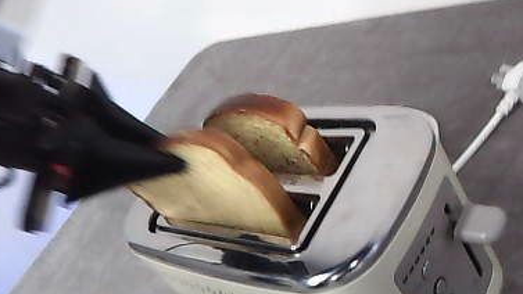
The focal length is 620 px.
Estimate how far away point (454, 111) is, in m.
0.67
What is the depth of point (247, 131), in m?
0.46
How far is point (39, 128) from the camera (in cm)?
37.1
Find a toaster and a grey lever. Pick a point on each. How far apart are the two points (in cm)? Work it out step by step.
Toaster: at (391, 251), depth: about 37.3 cm
Grey lever: at (480, 223), depth: about 39.9 cm
Gap in the image plane: about 6.5 cm
Depth gap = 39.9 - 37.3 = 2.6 cm
Distance = sqrt(gap in the image plane^2 + depth gap^2) = sqrt(6.5^2 + 2.6^2) = 7.0 cm
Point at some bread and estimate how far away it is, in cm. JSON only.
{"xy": [271, 126], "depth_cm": 44.4}
